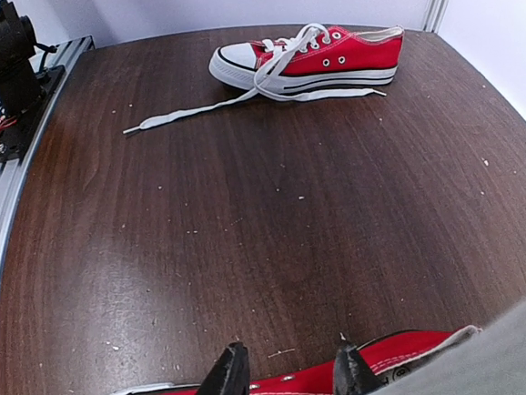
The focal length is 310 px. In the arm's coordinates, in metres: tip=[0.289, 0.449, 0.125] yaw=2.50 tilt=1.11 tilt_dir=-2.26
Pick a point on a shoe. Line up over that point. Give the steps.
Shoe: pixel (322, 56)
Going straight down, the gripper lands at: (280, 374)
Gap right in the image: about 0.048 m
Gap up in the image: about 0.315 m
Image right, in the arm's axes = (cos(yaw), sin(yaw)) = (cos(2.50), sin(2.50)) = (-0.801, 0.598)
Image up, in the arm's axes = (-sin(yaw), cos(yaw)) = (-0.598, -0.801)
Move = gap right * image right + gap up * image up = 0.048 * (-0.801, 0.598) + 0.315 * (-0.598, -0.801) = (-0.227, -0.224) m
New position = tip + move = (0.289, 0.449) + (-0.227, -0.224) = (0.062, 0.225) m
Distance to move = sqrt((-0.227)^2 + (-0.224)^2) = 0.319 m
Already lined up (within 0.02 m)? 0.319 >= 0.02, so no
